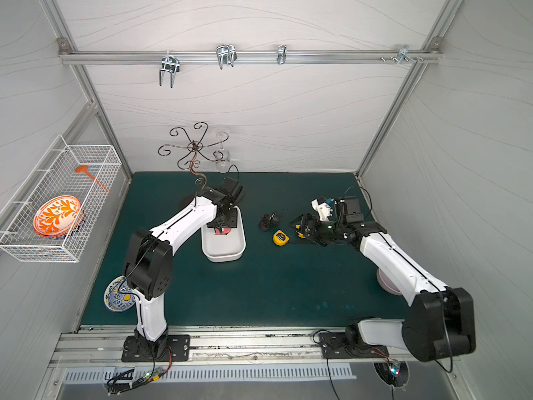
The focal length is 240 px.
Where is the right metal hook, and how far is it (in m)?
(404, 48), 0.780 m
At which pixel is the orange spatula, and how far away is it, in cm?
(83, 168), 79.3 cm
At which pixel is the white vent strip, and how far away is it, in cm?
(72, 373), 70.6 cm
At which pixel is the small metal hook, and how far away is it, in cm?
(281, 55), 80.1 cm
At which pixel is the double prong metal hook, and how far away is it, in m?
(170, 63), 0.795 m
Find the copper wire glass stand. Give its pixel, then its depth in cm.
(196, 148), 88.3 cm
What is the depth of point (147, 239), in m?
0.50
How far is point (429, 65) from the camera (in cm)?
84.8
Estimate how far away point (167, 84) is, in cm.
74.5
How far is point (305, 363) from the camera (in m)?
0.73
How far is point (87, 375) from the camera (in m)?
0.70
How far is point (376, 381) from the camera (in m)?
0.70
